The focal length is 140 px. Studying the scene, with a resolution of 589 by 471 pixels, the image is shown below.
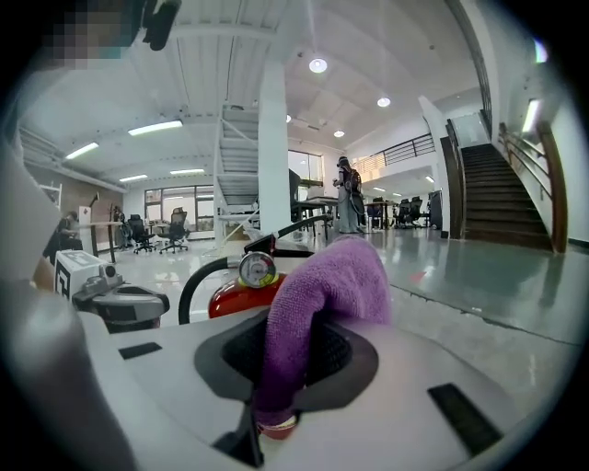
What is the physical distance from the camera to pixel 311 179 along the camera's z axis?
7.09 meters

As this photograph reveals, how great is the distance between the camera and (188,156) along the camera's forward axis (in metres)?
3.48

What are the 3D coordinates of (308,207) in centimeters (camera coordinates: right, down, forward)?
(17.3, -31.8, 146.7)

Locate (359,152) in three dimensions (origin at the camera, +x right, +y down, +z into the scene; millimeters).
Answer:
(3426, -4360, 6090)

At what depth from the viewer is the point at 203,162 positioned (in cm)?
385.5

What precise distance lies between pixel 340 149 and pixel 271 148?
783.0 centimetres

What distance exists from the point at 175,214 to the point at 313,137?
669.0cm

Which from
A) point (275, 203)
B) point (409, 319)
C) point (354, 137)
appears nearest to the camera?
point (409, 319)

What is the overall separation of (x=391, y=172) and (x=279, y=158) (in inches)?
230.91

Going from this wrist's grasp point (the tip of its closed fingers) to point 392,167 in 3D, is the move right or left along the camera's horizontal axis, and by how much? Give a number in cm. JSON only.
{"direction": "right", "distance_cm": 413.5}

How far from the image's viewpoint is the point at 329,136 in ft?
20.38

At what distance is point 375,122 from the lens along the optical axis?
15.411 ft

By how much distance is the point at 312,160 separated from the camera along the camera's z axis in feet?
22.86

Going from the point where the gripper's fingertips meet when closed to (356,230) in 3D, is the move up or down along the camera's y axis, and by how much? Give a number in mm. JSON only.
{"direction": "up", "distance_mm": 178}

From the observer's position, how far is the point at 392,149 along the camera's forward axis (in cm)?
455.6

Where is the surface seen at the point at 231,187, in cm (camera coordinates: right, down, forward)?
(-78.8, -64.3, 165.2)

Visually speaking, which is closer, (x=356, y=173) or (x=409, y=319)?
(x=409, y=319)

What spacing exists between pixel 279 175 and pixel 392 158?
6.17 meters

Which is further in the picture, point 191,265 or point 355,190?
point 355,190

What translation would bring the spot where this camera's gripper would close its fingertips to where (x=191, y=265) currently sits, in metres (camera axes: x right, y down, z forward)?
(-1.392, 0.342, 1.561)

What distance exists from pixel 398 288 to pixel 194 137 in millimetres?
4538

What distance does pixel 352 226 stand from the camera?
8.222 feet

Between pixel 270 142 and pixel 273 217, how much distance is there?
28.36 inches

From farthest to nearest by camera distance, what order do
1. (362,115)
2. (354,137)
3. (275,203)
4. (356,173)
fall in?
(354,137)
(362,115)
(356,173)
(275,203)

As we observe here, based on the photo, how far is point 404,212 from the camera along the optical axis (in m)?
3.91

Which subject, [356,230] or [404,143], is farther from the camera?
[404,143]

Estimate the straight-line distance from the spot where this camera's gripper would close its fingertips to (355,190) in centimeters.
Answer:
271.9
